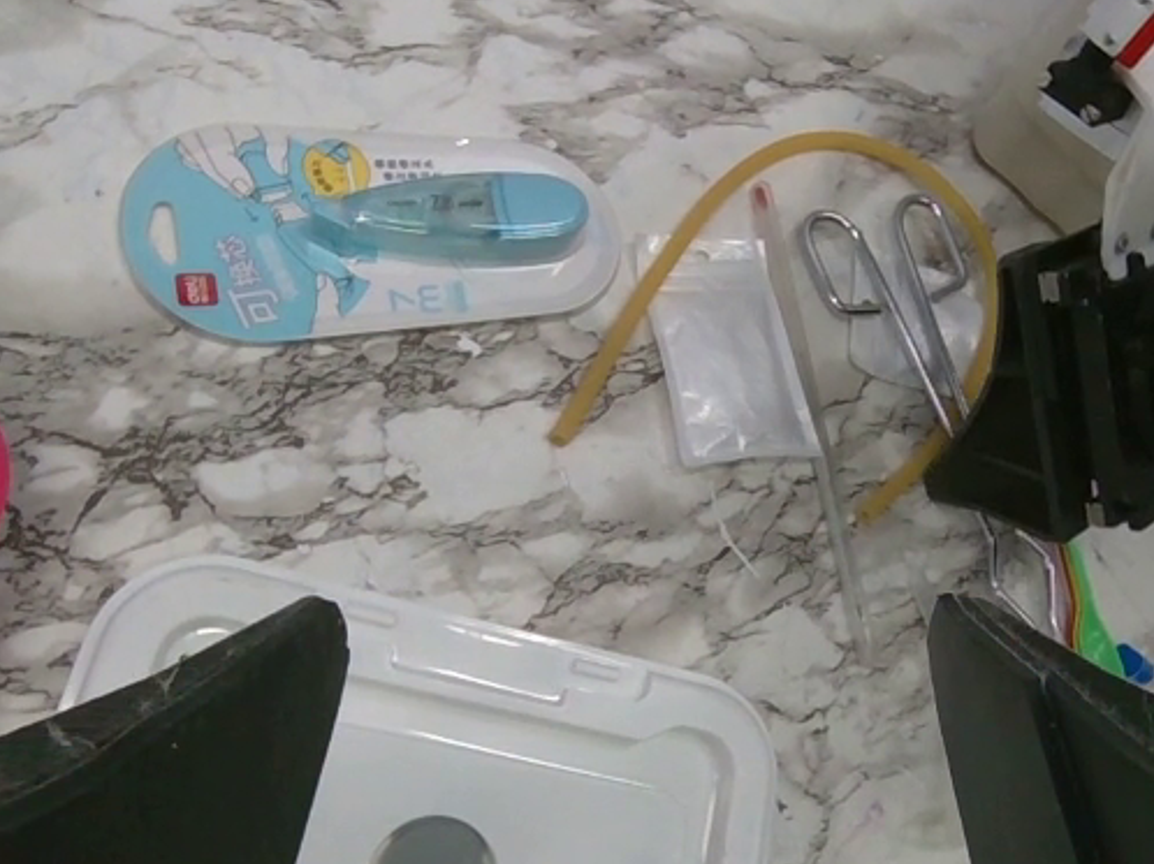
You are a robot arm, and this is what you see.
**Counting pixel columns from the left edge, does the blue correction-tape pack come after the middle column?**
no

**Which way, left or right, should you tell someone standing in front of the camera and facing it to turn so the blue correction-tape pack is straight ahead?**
right

